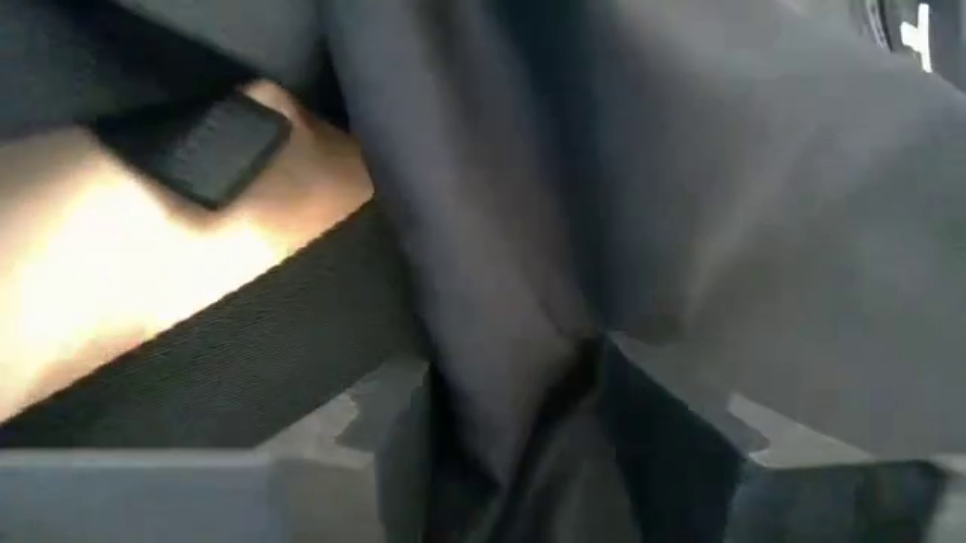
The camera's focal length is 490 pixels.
<question>Is the gripper more to the left than the black strap at (242, 376) is? (Y/N)</question>
<answer>N</answer>
<question>what is distance of the black strap at (242, 376) to the camera
Tell me briefly.</question>
<answer>Maybe 8.5 centimetres.</answer>
